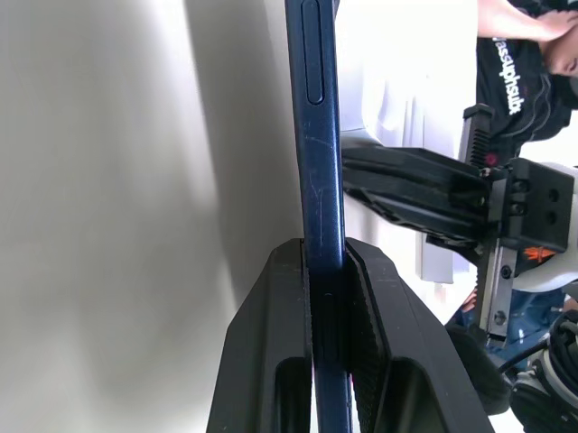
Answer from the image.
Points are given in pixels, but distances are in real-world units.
[request] Determine the distance from the point at (113, 234) to the point at (135, 382).
[reply] 36 mm
[request] Please report the distance between the lens and the point at (53, 212).
[reply] 70 mm
[request] The point at (323, 253) is how far from the camera?
[reply] 79 mm
[request] I want to know how far the point at (135, 382) is from the camera.
[reply] 84 mm
[request] Work out how far the point at (49, 199) is from the camera's viewpoint.
[reply] 69 mm
[request] Compute the depth of the point at (113, 234) in camera coordinates.
[reply] 80 mm
[request] At what distance from the camera does the point at (26, 146) appear?
[reply] 66 mm
